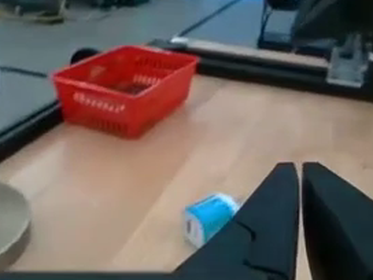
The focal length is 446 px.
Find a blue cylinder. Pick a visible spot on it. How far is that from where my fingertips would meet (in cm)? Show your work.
Where the fingertips would meet: at (295, 177), depth ≈ 11.0 cm
Blue cylinder: at (211, 217), depth ≈ 32.1 cm
Ahead = object depth - fingertip depth = 32.1 - 11.0 = 21.1 cm
Right of the fingertips ≈ -4.1 cm
Down from the fingertips ≈ 6.6 cm
Straight-line distance = sqrt(ahead^2 + right^2 + down^2) = sqrt(21.1^2 + (-4.1)^2 + 6.6^2) = 22.5 cm
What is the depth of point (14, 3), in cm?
370.9
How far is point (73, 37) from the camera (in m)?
3.426
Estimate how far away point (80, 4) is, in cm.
425.7
